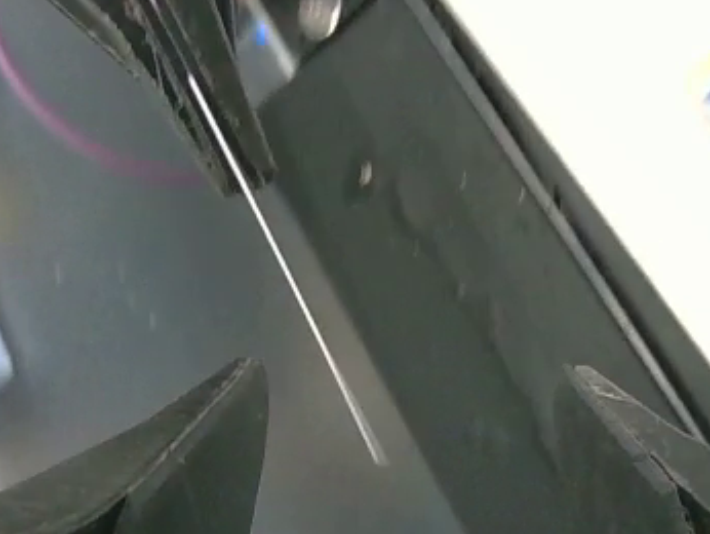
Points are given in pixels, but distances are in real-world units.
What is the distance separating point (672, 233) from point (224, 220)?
0.934 feet

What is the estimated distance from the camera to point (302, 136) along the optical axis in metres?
0.506

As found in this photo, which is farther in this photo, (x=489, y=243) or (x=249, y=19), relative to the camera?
(x=249, y=19)

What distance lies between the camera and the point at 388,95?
0.475 m

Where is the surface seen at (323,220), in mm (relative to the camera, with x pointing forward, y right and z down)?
(496, -18, -28)

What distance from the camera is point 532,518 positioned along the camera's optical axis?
0.417 metres

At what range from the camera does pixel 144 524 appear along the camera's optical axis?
0.085 m

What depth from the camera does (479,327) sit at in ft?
1.438

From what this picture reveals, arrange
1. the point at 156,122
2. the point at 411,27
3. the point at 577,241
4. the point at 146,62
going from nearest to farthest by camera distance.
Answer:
the point at 146,62 → the point at 577,241 → the point at 411,27 → the point at 156,122

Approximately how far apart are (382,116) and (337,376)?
157 mm

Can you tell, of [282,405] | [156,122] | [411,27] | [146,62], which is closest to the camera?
[146,62]

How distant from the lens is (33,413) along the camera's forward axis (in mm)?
631

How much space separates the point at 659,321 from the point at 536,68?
0.486ft

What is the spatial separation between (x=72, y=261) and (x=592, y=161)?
0.393 meters

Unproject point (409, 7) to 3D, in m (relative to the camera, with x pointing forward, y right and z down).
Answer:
(0.470, 0.032, -0.151)

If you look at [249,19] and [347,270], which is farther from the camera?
[249,19]

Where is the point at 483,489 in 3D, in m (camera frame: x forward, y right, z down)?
(0.433, 0.070, 0.121)

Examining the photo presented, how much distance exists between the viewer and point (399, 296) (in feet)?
1.528

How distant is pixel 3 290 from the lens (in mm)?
656

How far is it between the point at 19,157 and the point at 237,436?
58.9cm

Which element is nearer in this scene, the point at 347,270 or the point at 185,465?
the point at 185,465

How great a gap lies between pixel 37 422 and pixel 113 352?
9.8cm

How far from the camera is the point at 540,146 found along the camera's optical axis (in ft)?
1.395
